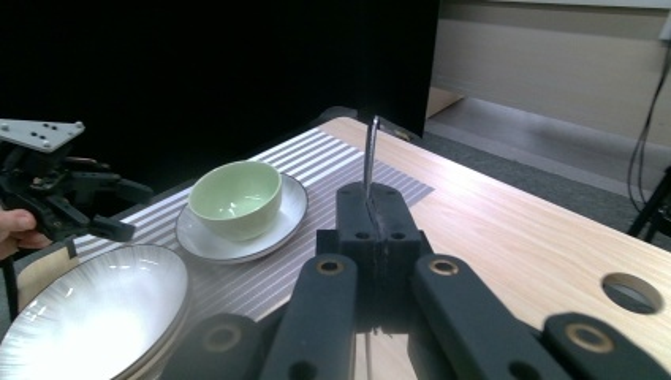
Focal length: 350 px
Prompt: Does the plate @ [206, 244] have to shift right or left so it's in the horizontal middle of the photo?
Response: Right

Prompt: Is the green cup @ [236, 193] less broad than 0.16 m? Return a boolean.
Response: True

